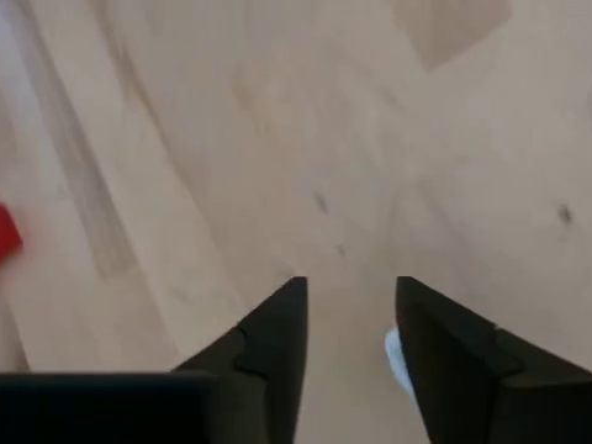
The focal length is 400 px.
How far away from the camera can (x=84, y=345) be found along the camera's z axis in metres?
0.23

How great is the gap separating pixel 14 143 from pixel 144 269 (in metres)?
0.13

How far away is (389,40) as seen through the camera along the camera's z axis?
203mm

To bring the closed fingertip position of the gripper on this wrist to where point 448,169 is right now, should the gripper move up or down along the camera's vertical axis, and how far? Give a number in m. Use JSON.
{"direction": "up", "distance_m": 0.044}

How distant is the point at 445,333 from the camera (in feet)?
0.24

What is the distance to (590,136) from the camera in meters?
0.17

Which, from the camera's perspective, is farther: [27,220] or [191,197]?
[27,220]

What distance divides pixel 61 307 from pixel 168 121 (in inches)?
4.98

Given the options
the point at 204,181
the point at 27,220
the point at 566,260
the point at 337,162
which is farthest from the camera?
the point at 27,220

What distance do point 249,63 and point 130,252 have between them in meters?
0.13

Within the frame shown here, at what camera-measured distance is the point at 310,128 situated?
209 mm

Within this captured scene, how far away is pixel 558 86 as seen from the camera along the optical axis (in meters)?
0.18

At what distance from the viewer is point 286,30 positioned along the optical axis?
221 millimetres

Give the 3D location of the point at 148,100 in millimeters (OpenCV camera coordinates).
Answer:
(-87, -72, 241)

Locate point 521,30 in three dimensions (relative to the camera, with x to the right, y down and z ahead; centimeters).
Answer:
(10.7, -9.1, 18.5)

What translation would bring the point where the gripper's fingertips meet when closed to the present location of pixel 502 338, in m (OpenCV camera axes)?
(0.021, 0.001, -0.040)

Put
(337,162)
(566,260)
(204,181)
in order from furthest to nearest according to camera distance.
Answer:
(204,181) → (337,162) → (566,260)

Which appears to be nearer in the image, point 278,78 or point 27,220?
point 278,78

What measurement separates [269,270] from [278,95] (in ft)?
0.31

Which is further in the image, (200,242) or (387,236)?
(200,242)

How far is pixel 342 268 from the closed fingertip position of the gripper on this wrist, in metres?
0.09

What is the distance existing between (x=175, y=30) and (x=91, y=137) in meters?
0.08

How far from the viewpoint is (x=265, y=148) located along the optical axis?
0.705ft

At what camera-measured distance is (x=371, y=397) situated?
0.18m

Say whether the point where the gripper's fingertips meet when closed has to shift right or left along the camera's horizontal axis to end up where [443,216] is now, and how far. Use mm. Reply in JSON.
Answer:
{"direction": "right", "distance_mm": 54}

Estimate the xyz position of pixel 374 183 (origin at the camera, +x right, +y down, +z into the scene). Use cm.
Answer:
(3.9, -1.9, 19.6)

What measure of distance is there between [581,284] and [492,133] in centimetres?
7.6
